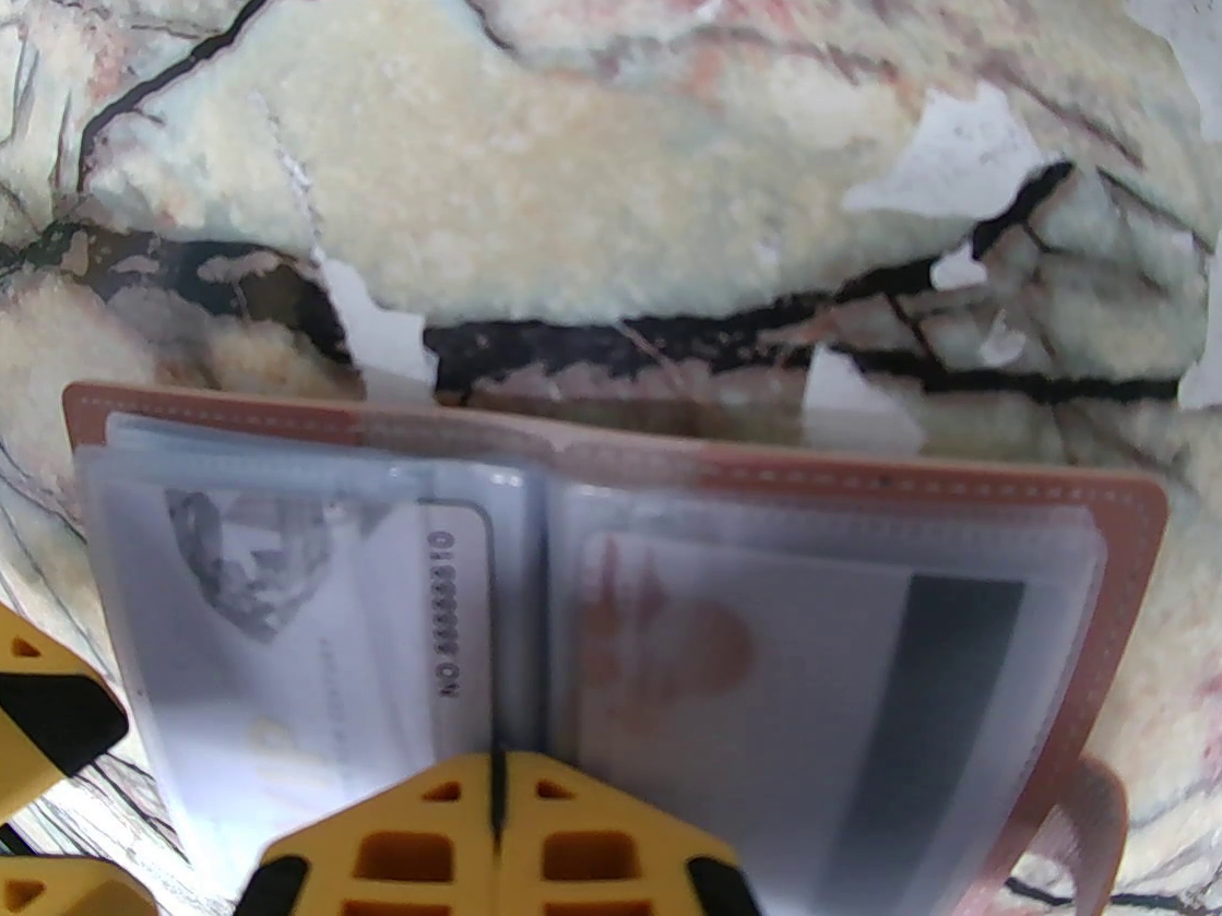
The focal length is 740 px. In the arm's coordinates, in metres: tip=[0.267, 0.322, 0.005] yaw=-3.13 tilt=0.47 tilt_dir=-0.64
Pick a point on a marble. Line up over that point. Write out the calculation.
Marble: pixel (578, 71)
Spot straight below the gripper: (522, 730)
Offset right in the image ~ 0.003 m
Offset up in the image ~ 0.084 m
Image right, in the arm's axes = (cos(yaw), sin(yaw)) = (cos(-3.13), sin(-3.13)) = (-1.000, -0.012)
Image up, in the arm's axes = (-sin(yaw), cos(yaw)) = (0.012, -1.000)
Move = offset right * image right + offset up * image up = 0.003 * (-1.000, -0.012) + 0.084 * (0.012, -1.000) = (-0.002, -0.084) m
Target = tip + move = (0.267, 0.322) + (-0.002, -0.084) = (0.265, 0.238) m
Distance to move = sqrt((-0.002)**2 + (-0.084)**2) = 0.084 m
Already lined up (within 0.02 m)? 0.084 >= 0.02, so no
